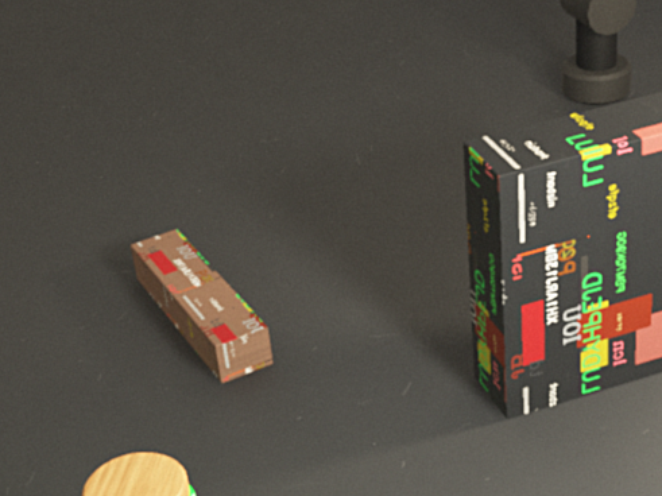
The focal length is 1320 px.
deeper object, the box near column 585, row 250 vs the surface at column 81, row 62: the surface at column 81, row 62
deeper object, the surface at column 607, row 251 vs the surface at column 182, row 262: the surface at column 182, row 262
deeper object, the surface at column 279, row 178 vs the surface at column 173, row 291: the surface at column 279, row 178
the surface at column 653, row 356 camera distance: 104.5 cm
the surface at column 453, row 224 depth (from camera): 128.4 cm
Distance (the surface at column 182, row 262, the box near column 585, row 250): 39.3 cm
